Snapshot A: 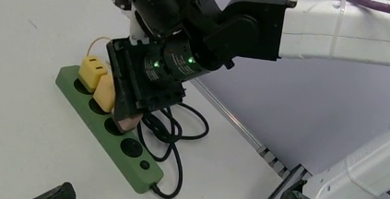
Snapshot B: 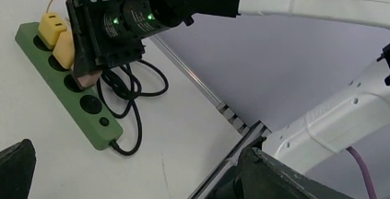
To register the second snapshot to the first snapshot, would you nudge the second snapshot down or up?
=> down
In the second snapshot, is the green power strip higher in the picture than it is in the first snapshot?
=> yes
